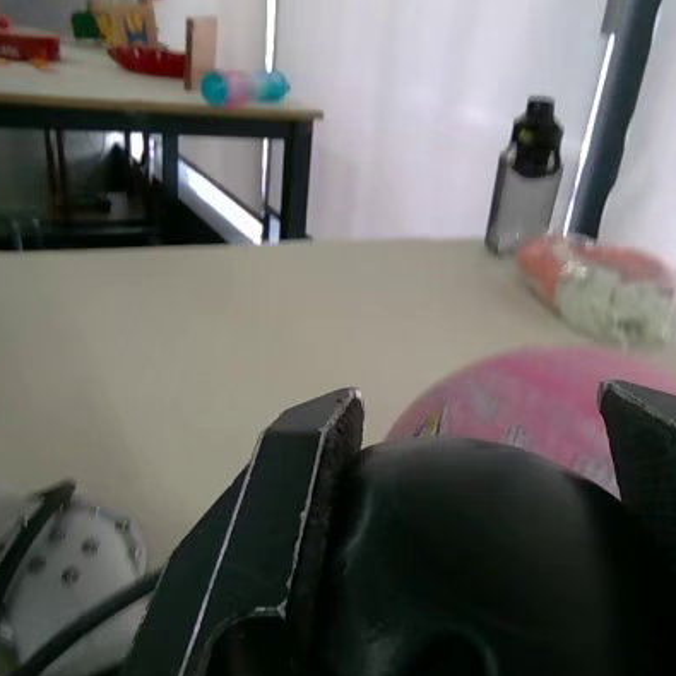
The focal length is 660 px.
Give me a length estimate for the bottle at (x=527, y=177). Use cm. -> About 20.1 centimetres, I think.
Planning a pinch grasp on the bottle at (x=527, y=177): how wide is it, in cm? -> Probably around 8.1 centimetres.
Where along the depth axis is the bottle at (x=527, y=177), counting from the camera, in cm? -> 88.5 centimetres or so.
